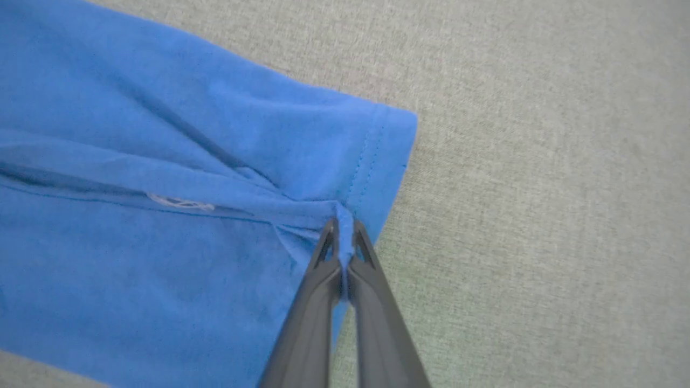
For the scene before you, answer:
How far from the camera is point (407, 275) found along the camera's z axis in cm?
12.3

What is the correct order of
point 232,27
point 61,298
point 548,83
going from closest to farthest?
1. point 61,298
2. point 232,27
3. point 548,83

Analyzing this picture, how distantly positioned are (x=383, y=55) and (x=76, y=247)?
0.164 meters

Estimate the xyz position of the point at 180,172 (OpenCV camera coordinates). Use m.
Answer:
(-0.066, -0.008, 0.108)

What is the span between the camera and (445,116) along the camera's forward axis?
13.6cm

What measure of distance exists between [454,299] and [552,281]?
2.18 inches

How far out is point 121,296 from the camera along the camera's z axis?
10.5 centimetres

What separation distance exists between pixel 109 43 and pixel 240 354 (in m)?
0.146

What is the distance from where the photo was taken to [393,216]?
4.90 inches

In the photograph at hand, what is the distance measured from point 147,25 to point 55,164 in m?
0.071

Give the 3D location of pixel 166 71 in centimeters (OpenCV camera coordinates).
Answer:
(-7.8, -5.4, 11.5)

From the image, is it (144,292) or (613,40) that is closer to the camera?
(144,292)

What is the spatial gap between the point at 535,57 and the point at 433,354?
0.174 metres

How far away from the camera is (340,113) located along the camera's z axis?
0.113 m

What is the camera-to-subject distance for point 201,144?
117mm

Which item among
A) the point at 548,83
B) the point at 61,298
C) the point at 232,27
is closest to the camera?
the point at 61,298

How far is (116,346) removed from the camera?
104mm

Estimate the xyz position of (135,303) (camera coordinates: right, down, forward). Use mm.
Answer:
(-84, 45, 105)

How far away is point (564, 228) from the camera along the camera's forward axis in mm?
137

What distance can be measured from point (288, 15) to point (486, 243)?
0.494 feet

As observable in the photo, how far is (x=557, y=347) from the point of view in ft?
0.423

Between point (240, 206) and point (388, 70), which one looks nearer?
point (240, 206)

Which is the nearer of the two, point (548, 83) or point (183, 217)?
point (183, 217)
